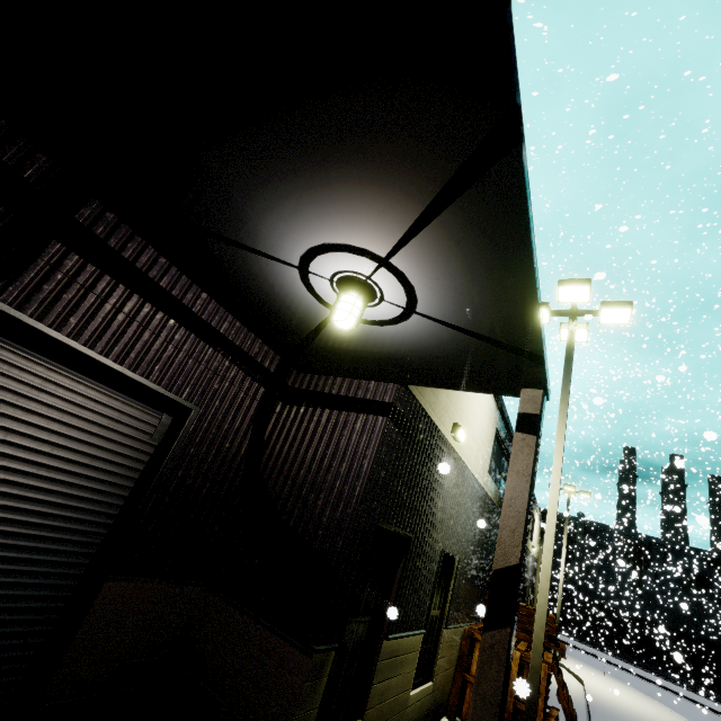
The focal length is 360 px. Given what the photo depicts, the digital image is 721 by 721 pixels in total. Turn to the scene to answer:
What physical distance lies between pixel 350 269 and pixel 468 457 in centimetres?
696

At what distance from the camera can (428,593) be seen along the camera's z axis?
23.3ft

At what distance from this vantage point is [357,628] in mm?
5125

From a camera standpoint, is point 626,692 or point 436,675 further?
point 626,692

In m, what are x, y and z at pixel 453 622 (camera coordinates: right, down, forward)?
(2.25, 6.35, 8.73)

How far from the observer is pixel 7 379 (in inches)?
136

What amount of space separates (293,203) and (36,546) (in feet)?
14.2

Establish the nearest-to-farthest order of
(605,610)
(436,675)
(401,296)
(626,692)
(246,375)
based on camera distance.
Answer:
(401,296), (246,375), (436,675), (626,692), (605,610)

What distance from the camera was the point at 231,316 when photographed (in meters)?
5.19

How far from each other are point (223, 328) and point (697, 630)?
7098cm

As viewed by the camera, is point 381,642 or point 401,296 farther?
point 381,642

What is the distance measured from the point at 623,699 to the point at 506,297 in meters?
25.1

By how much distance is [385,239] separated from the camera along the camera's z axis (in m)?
2.85

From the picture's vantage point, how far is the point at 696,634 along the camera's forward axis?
46406 mm

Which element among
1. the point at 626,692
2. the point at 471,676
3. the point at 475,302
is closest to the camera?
the point at 475,302

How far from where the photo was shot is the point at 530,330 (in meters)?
3.26

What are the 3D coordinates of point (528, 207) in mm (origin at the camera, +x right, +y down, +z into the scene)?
(1051, -953, 2250)

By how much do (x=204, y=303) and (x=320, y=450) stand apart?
2.64 m

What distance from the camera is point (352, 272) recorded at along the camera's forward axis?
3.37 metres

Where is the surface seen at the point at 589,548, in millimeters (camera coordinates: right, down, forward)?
(35334, 28910, 55562)

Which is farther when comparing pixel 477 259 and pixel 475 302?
pixel 475 302

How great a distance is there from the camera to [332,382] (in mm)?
5980

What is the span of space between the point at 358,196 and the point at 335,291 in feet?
4.20
